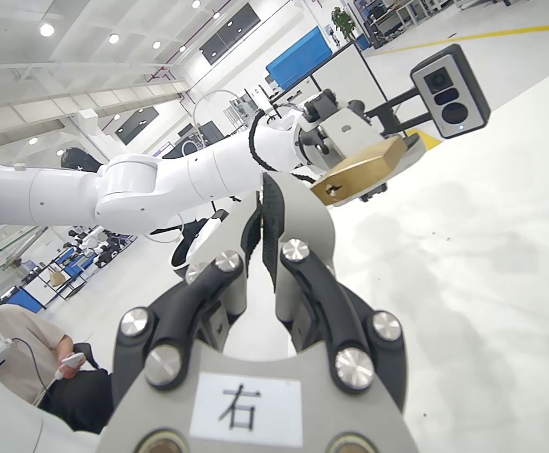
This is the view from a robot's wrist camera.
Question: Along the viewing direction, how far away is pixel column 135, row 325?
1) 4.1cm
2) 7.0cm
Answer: 2)

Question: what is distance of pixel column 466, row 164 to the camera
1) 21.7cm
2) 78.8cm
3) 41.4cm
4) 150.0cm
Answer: 3)

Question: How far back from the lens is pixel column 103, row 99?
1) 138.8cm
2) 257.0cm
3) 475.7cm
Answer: 3)

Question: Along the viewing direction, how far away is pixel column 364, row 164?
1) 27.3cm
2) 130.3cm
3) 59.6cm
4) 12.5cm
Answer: 4)

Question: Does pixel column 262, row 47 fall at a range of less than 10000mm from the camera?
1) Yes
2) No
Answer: 1)

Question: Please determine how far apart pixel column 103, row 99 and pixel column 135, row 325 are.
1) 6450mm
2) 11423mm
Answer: 1)

